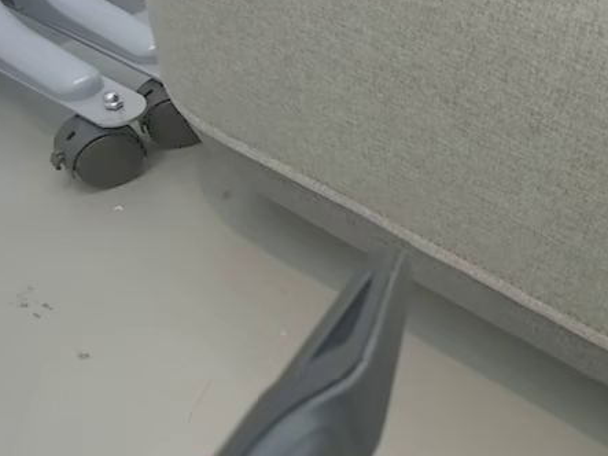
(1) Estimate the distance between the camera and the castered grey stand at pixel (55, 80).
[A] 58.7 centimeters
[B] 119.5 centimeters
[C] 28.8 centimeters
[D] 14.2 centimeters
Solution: A
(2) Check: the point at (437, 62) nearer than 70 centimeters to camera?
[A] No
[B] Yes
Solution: B
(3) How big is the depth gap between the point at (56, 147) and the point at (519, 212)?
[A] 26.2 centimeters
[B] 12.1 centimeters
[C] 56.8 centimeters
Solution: A
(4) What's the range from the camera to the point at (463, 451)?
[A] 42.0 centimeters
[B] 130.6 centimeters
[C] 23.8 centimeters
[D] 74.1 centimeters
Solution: A
